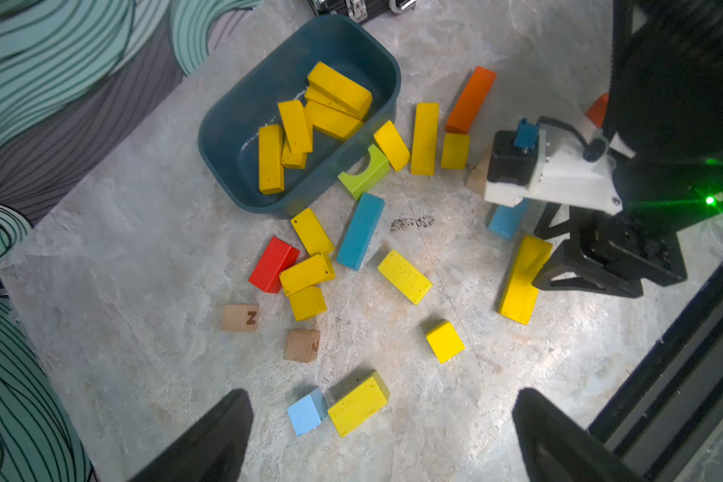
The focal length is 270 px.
Q: Which would survive longer if the image were gradually cropped from the left: the orange bar or the yellow cuboid?
A. the yellow cuboid
B. the orange bar
A: B
Q: If the robot exchanged the positions of the light blue cube at pixel (308, 410) and the orange bar, would the light blue cube at pixel (308, 410) appear on the left or right of the orange bar?
A. right
B. left
A: A
